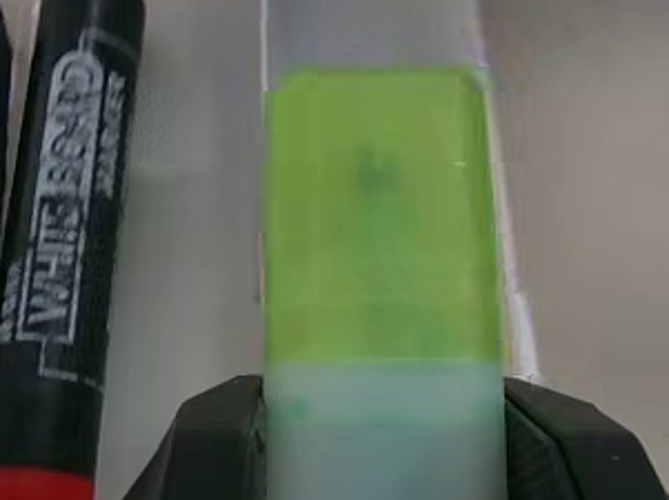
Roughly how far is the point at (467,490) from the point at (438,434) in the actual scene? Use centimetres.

About 0.6 centimetres.

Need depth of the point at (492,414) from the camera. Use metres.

That's 0.087 metres.

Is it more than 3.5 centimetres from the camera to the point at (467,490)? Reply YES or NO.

YES.

